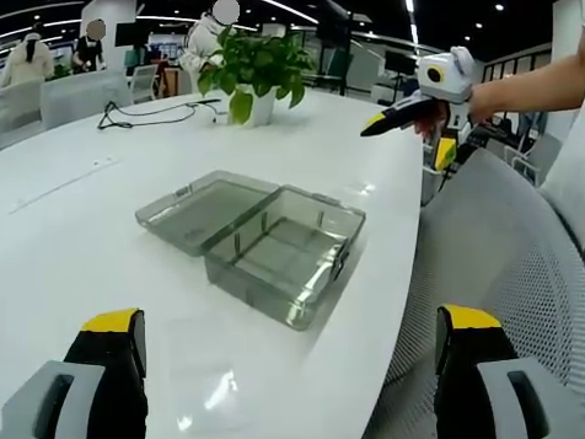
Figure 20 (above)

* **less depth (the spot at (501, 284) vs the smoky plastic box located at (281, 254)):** The spot at (501, 284).
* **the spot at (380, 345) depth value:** 20.9 cm.
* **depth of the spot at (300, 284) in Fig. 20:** 26.3 cm.
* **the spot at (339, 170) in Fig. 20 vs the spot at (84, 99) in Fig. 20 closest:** The spot at (339, 170) in Fig. 20.
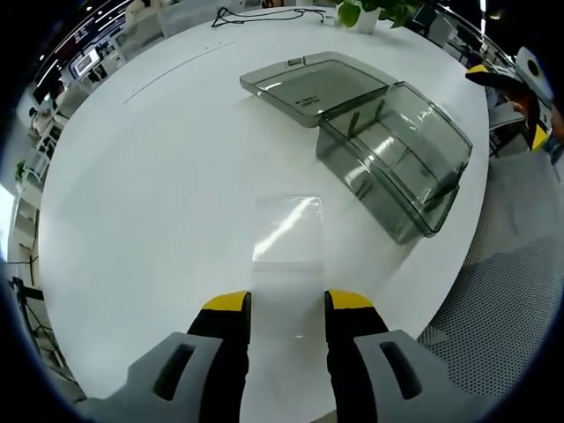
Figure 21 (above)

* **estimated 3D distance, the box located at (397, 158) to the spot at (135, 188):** 28.4 cm.
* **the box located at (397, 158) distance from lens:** 16.3 cm.
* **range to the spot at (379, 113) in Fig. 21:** 17.3 cm.
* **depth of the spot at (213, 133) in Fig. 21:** 17.5 cm.
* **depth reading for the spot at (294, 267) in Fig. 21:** 13.0 cm.
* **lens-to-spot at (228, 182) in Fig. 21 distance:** 15.4 cm.
